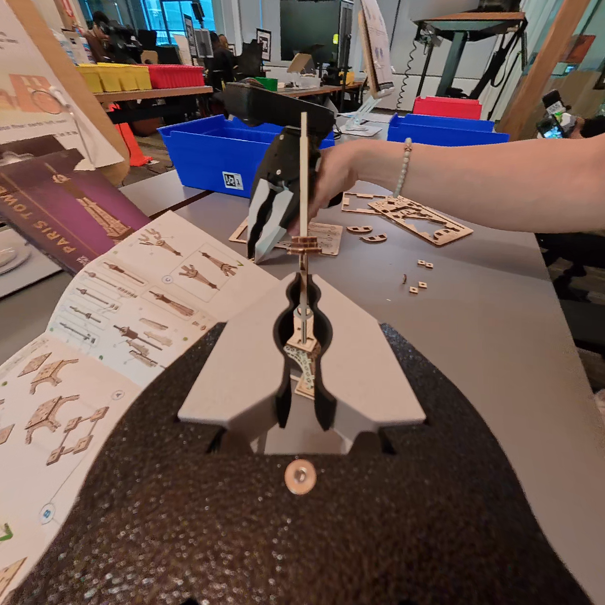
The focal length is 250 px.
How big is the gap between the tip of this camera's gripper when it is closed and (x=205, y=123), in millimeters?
610

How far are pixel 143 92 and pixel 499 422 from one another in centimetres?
207.9

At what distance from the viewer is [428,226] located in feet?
1.451

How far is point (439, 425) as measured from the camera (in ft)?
0.208

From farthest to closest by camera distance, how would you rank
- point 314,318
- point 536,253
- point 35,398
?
point 536,253
point 35,398
point 314,318

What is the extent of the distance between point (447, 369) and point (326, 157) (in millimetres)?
270

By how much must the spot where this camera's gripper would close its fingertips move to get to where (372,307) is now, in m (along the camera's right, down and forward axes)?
(0.080, 0.020, 0.137)

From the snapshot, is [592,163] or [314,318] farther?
[592,163]

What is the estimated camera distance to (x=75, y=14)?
448.8 cm

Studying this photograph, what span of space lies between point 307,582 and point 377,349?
0.194ft

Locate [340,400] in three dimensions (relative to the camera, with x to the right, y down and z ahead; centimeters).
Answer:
(1.0, 2.7, 6.8)

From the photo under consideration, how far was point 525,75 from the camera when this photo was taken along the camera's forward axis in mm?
3604

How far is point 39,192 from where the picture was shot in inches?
9.03

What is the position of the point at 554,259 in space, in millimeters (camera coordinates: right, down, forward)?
(1150, -198, 1157)

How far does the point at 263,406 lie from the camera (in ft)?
0.222

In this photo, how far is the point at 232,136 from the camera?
24.69 inches

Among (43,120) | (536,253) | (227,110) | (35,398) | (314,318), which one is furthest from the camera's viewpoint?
(536,253)

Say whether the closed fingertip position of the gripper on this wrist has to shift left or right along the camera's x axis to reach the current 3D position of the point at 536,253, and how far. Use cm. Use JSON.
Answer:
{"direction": "right", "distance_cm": 35.6}

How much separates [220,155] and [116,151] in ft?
0.626

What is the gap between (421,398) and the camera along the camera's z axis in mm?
69

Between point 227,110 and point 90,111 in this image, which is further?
point 90,111

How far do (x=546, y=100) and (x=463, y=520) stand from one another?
1369mm

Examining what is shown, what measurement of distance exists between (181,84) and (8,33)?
76.70 inches

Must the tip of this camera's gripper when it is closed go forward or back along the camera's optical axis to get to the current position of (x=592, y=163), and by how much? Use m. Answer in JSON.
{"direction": "forward", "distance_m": 0.100}

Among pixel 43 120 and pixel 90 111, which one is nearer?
pixel 43 120

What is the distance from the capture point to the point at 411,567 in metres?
0.040

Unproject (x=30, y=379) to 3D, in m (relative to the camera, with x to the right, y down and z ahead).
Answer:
(-0.207, 0.058, 0.193)
